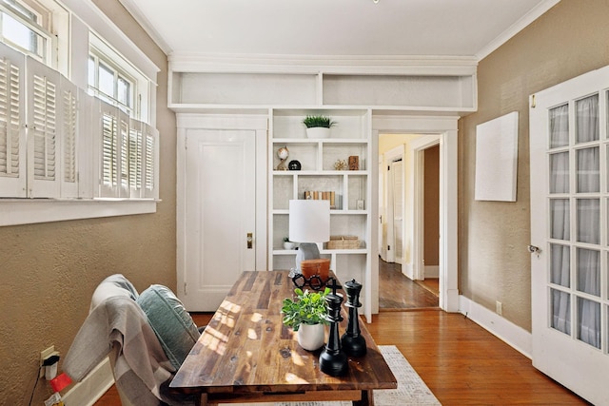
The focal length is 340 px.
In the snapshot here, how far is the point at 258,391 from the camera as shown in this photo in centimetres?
110

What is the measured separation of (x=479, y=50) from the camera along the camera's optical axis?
3.41m

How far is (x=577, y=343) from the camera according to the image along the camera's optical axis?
218 centimetres

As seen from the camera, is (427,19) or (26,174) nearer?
(26,174)

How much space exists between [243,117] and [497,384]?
10.8 ft

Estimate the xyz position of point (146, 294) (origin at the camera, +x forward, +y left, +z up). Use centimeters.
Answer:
(154, 73, -42)

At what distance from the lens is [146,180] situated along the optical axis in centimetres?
274

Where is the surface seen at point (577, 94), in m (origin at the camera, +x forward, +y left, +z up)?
(2.21, -1.79, 0.71)

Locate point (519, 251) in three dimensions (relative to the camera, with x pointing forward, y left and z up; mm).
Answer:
(2900, -1855, -419)

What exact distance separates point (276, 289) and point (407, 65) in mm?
2728

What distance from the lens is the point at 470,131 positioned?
366 centimetres

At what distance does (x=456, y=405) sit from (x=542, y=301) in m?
1.06

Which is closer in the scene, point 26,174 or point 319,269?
point 26,174

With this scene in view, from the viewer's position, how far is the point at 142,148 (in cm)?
266

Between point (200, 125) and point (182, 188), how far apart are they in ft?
2.39

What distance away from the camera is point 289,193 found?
3.78 meters

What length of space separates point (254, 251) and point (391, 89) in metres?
2.37

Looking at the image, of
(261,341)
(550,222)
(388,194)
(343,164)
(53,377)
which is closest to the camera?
(261,341)

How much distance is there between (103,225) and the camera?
221cm

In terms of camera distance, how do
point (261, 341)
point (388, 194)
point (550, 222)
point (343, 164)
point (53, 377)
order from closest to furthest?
point (261, 341)
point (53, 377)
point (550, 222)
point (343, 164)
point (388, 194)

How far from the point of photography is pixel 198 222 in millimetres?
3725

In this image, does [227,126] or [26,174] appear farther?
[227,126]

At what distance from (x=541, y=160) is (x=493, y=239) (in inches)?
40.4
